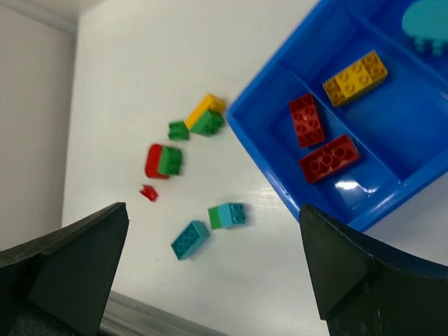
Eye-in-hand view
How far in front of the tool tip does the yellow brick at pixel column 355, row 75 sit along the gripper's axis, ignoring sideways offset? Tell me briefly.
21.6 centimeters along the approach axis.
Should the hand be moved left or right to match up with the yellow brick at pixel column 355, row 75? Tell me briefly.
Right, no doubt.
